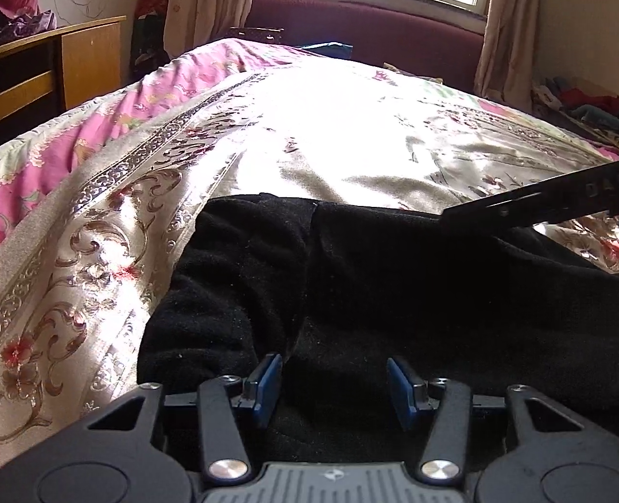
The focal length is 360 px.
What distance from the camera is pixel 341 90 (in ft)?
2.328

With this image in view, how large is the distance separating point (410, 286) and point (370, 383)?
60 mm

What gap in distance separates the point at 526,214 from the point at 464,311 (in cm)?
6.3

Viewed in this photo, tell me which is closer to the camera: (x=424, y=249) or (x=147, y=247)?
(x=424, y=249)

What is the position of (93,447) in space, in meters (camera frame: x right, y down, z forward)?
(-0.046, 0.039, 0.057)

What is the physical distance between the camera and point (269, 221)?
0.209m

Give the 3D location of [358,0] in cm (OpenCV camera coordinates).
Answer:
(26.6, -153.4, 180.0)

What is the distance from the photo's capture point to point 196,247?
0.664 feet

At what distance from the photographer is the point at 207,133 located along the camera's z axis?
0.438 m

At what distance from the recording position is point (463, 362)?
16.9 cm

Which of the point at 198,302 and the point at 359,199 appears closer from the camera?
the point at 198,302

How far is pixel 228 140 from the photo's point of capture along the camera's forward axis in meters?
0.404

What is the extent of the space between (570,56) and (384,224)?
2.463 meters

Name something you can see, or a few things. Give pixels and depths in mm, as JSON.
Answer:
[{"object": "black pants", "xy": [427, 281], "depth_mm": 191}]

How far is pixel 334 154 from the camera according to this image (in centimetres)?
40.6

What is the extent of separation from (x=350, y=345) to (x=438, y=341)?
0.157ft

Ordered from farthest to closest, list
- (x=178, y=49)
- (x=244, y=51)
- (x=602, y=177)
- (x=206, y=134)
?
(x=178, y=49)
(x=244, y=51)
(x=206, y=134)
(x=602, y=177)

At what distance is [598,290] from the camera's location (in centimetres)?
17.6
